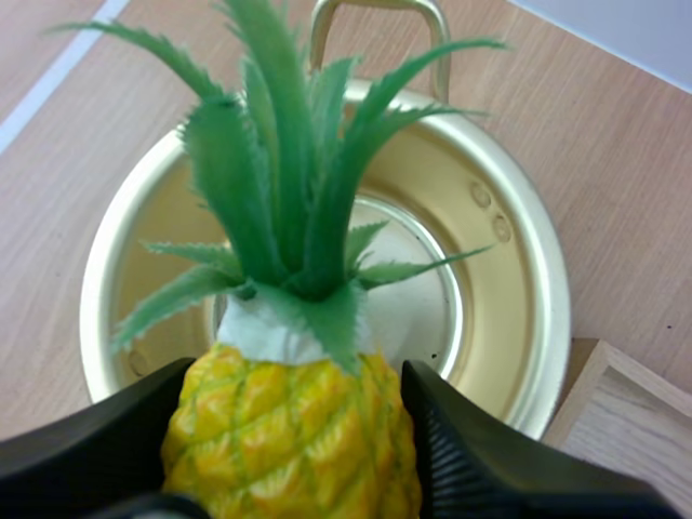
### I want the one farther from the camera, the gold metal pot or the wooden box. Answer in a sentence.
Of the gold metal pot and the wooden box, the one sitting further away is the wooden box.

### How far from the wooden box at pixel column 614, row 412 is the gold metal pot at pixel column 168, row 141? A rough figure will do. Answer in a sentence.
The distance of the gold metal pot at pixel column 168, row 141 from the wooden box at pixel column 614, row 412 is about 22cm.

